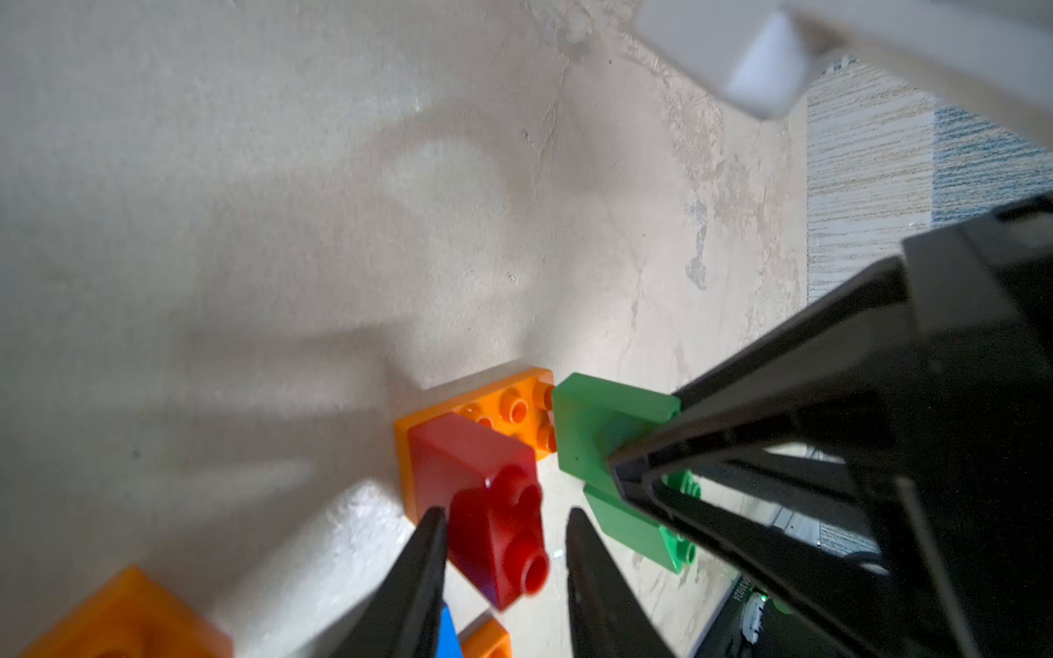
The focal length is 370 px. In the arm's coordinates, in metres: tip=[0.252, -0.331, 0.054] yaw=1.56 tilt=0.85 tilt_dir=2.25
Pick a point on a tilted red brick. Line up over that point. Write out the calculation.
Tilted red brick: at (473, 455)
Spot straight below the gripper: (509, 527)
Offset right in the image: about -0.011 m
Offset up in the image: about 0.020 m
Image right, in the arm's axes = (cos(yaw), sin(yaw)) = (cos(1.56), sin(1.56)) = (0.011, 1.000)
Image up, in the arm's axes = (-sin(yaw), cos(yaw)) = (-1.000, 0.011)
Move = offset right * image right + offset up * image up = -0.011 * (0.011, 1.000) + 0.020 * (-1.000, 0.011) = (-0.020, -0.011) m
Target = tip + move = (0.252, -0.331) + (-0.020, -0.011) = (0.232, -0.342) m
Length of the move = sqrt((-0.020)^2 + (-0.011)^2) = 0.023 m
Lined up before the move (within 0.02 m)? 0.023 >= 0.02, so no
